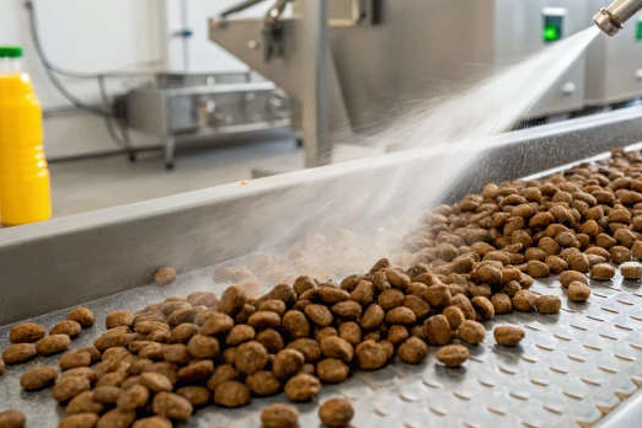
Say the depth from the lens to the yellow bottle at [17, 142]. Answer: Approx. 1.37 meters
